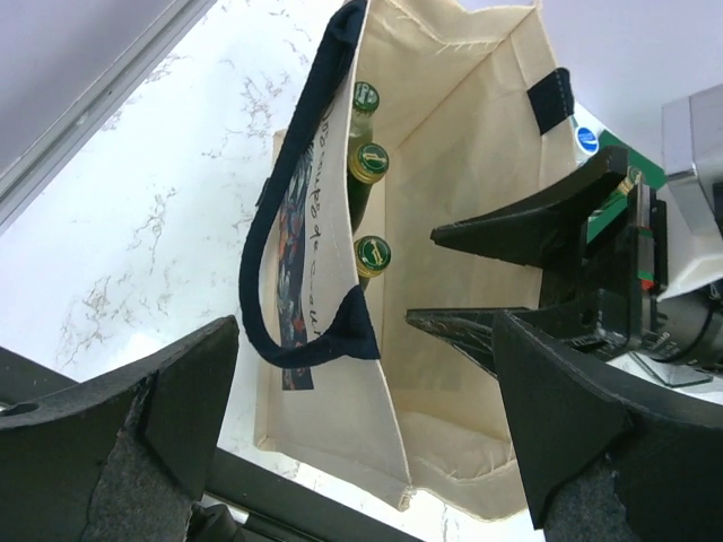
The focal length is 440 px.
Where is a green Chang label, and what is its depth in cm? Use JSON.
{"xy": [365, 93], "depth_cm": 35.6}
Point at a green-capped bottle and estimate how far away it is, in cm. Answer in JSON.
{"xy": [367, 164], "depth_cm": 31.9}
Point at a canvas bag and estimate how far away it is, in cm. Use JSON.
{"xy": [367, 400], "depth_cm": 22.3}
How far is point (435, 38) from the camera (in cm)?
31.9
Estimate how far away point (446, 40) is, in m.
0.321
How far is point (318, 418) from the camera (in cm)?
29.2
